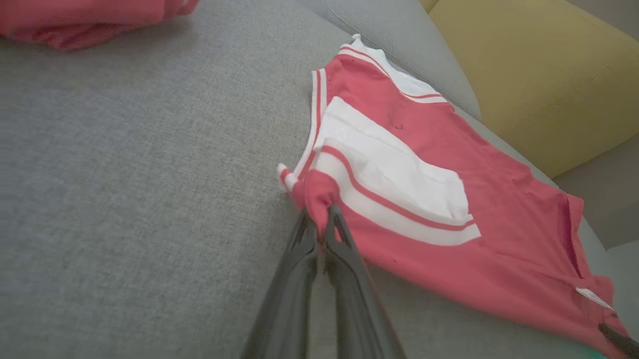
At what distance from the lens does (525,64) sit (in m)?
0.679

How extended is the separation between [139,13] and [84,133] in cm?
7.1

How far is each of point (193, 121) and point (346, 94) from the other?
0.438ft

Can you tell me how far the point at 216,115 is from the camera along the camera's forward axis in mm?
149

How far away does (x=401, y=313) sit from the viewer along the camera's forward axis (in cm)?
15.2

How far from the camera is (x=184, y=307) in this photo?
104mm

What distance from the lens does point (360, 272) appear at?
0.230 ft

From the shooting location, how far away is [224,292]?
0.113 m

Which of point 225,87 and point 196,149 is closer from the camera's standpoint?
point 196,149

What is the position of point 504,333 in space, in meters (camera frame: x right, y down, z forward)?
(0.151, 0.117, 0.192)

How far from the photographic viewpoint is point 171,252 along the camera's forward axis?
109 mm

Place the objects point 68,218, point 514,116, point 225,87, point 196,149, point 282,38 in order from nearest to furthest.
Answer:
point 68,218 → point 196,149 → point 225,87 → point 282,38 → point 514,116

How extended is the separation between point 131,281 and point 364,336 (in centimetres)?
9.8

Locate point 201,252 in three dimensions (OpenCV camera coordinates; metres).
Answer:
(-0.056, 0.029, 0.114)

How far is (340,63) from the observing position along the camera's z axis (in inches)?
9.36

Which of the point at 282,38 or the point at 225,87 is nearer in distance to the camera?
the point at 225,87

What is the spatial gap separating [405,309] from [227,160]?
14.4cm

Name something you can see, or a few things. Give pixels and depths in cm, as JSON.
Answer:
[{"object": "yellow cushion", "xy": [539, 75], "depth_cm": 62.7}]
